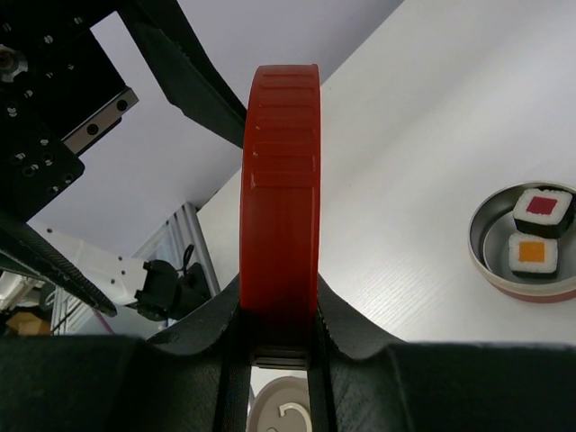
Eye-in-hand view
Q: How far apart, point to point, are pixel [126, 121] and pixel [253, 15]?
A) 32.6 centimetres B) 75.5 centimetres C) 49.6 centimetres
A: A) 32.6 centimetres
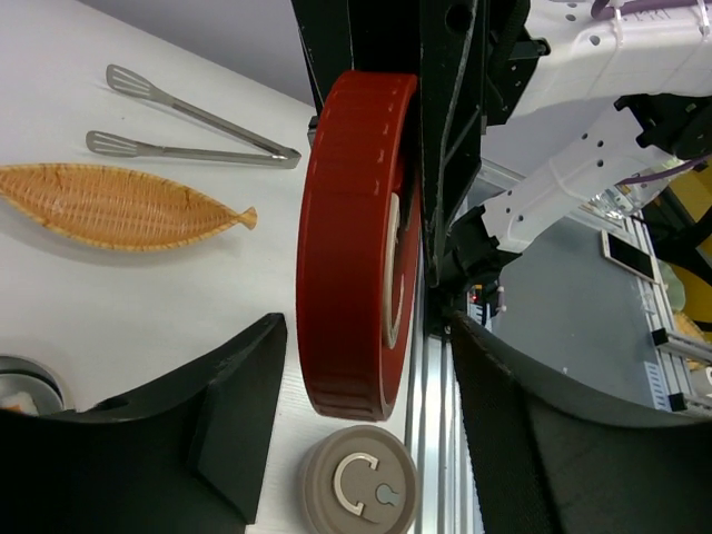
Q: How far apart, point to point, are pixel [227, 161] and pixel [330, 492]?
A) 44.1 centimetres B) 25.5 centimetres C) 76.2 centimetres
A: A) 44.1 centimetres
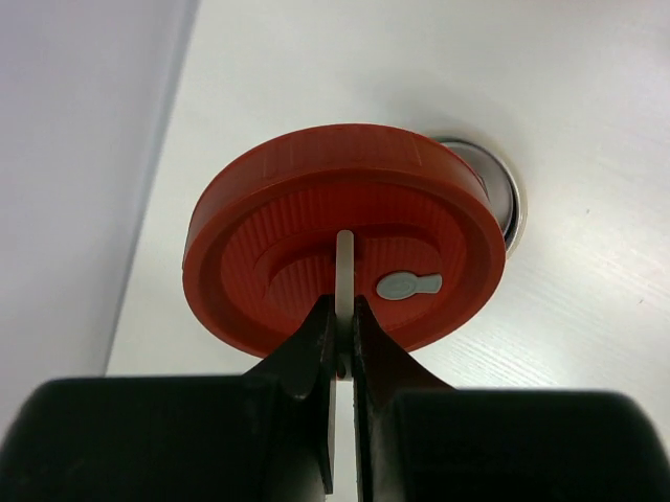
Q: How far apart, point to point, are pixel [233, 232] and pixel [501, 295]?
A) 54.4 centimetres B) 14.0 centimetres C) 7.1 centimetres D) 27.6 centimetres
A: D) 27.6 centimetres
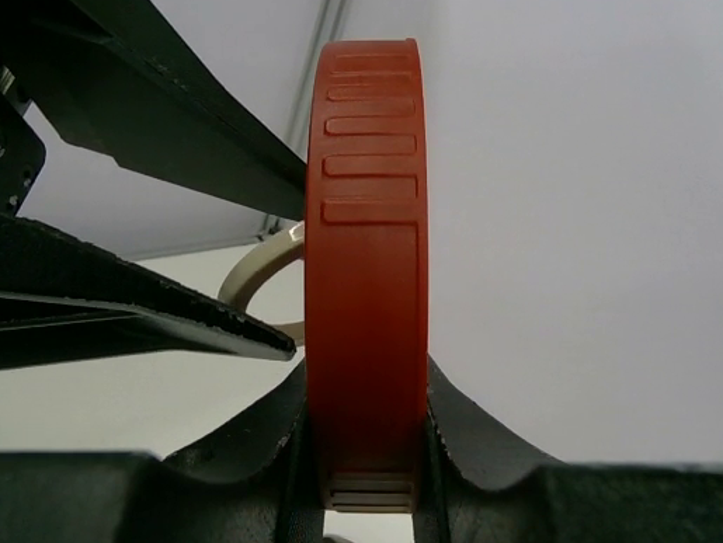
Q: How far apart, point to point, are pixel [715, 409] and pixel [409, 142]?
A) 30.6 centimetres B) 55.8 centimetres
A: B) 55.8 centimetres
